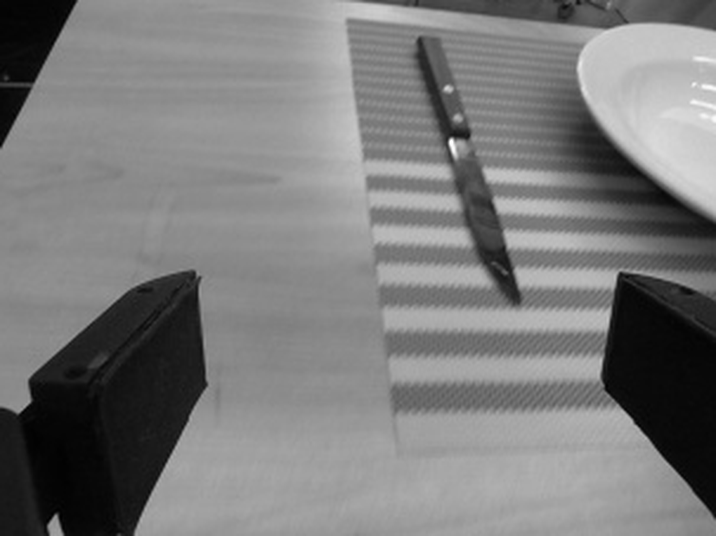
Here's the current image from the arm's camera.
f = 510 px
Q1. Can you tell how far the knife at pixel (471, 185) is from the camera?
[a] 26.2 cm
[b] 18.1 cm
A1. a

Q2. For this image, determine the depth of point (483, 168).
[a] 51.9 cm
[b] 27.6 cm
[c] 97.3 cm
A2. b

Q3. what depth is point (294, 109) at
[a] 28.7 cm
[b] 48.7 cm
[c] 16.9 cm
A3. a

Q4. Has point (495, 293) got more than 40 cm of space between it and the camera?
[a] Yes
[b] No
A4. b

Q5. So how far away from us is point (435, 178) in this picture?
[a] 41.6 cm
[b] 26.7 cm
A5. b

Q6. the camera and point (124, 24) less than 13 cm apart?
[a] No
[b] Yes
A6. a

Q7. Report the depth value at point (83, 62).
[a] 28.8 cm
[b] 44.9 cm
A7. a

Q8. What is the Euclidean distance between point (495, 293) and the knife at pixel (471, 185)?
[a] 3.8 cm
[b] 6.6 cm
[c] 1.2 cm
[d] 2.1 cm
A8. b

